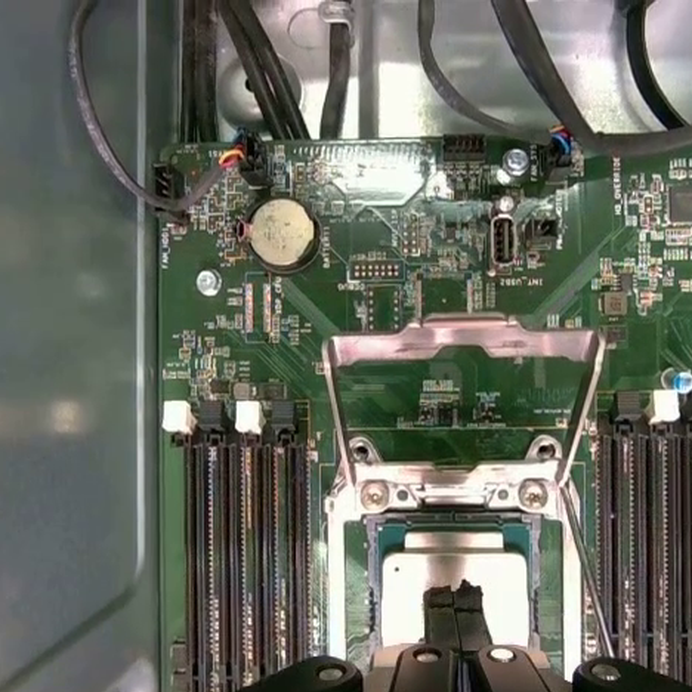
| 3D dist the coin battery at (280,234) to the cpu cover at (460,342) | 7.6 centimeters. |
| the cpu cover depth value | 12.6 centimeters. |
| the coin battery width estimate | 2.4 centimeters. |
